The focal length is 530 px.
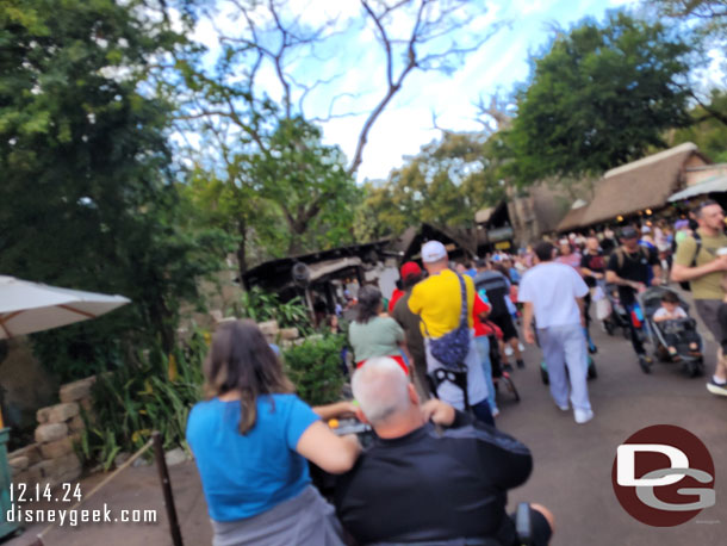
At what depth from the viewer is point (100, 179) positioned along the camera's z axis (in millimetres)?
7785

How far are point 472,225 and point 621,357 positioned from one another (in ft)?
114

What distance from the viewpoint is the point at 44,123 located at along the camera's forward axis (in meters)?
6.39

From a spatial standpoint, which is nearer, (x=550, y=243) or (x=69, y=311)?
(x=550, y=243)

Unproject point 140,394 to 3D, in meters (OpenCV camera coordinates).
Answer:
(-3.17, 1.72, 7.45)

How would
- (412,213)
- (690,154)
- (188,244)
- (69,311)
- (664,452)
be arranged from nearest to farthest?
(664,452) → (69,311) → (188,244) → (690,154) → (412,213)

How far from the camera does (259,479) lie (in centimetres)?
204

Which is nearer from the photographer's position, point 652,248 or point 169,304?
point 652,248

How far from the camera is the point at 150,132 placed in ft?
26.8

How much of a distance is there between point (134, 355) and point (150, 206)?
254 centimetres

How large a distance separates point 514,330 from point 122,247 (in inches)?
239

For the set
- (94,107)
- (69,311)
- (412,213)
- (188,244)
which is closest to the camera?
(69,311)

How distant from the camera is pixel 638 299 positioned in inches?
252

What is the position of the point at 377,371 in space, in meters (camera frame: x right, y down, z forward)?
(0.05, 0.38, 2.02)

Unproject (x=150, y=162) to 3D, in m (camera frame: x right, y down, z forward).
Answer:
(-3.31, -1.71, 8.16)

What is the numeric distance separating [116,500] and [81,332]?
133 inches

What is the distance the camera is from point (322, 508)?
2201 mm

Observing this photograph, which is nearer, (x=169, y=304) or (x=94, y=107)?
(x=94, y=107)

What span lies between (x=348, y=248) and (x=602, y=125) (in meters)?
15.4

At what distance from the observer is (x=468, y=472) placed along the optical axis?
1.88 metres

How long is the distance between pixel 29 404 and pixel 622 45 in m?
27.2

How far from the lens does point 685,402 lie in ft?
16.7

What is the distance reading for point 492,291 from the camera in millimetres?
7340
